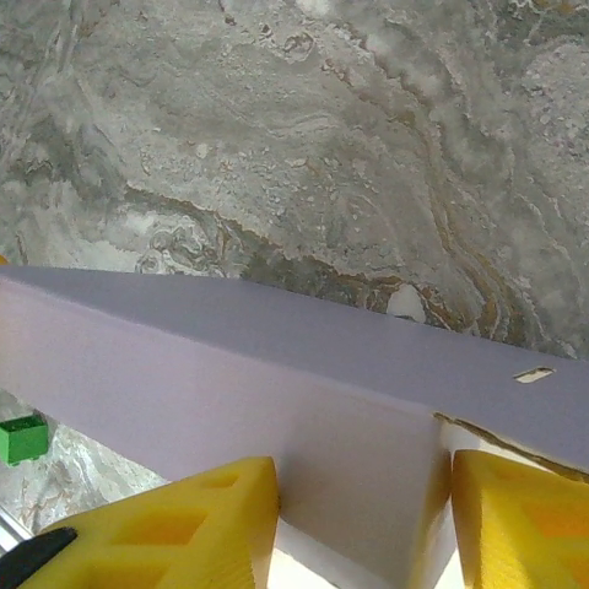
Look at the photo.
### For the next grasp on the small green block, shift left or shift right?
left

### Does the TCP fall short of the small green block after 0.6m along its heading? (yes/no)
No.

